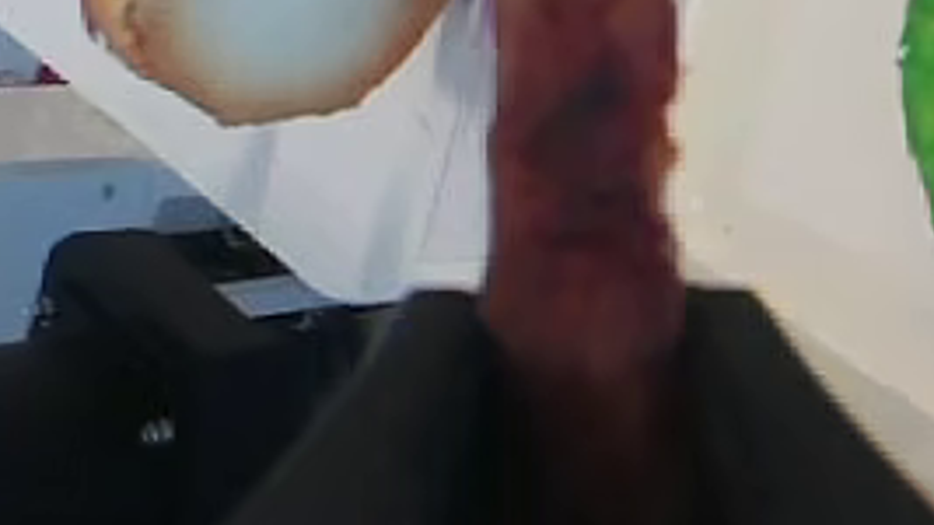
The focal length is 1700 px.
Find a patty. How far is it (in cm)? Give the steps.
Position in the image: (585, 316)
Opposite edges: (499, 364), (670, 361)
Size in the image = √((670 - 499)² + (364 - 361)²) = 171 px
Actual size ≈ 1.1 cm
Depth = focal length × actual size / size in the image = 1700 × 1.1 / 171 = 10.9 cm
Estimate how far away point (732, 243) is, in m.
0.36
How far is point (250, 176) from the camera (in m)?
0.49
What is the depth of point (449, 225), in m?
0.42
